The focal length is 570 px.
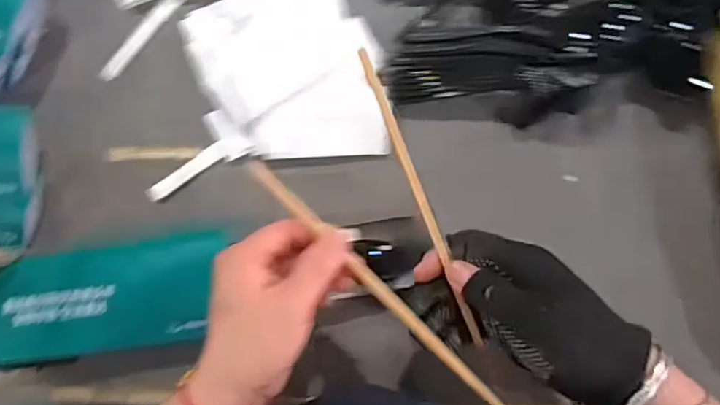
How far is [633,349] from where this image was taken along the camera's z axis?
0.36 meters

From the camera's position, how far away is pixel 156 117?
47.6 centimetres

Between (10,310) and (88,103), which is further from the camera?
(88,103)

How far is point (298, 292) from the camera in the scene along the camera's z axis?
33.3cm

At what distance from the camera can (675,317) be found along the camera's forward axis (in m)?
0.49

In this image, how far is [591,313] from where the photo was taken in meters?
0.37

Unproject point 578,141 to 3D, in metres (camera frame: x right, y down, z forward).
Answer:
(0.162, -0.048, 0.484)

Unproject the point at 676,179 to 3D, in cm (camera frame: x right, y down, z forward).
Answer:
(23.3, -1.9, 49.3)

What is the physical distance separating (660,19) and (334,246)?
0.32 metres

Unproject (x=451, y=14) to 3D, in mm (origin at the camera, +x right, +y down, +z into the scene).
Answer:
(70, -152, 480)

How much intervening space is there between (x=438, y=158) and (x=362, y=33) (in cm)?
11.9

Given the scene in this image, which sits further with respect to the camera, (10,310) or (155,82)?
(155,82)

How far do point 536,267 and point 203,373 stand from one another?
0.21 m

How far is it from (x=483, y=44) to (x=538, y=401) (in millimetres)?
266

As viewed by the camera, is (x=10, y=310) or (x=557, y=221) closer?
(x=10, y=310)

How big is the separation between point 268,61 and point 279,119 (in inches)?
1.85

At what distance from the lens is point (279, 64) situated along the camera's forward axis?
1.485 ft

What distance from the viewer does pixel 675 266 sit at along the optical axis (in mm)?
495

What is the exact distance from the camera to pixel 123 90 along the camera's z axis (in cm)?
46.7

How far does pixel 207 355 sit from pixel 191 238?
0.16 metres

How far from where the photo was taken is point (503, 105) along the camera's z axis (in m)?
0.47
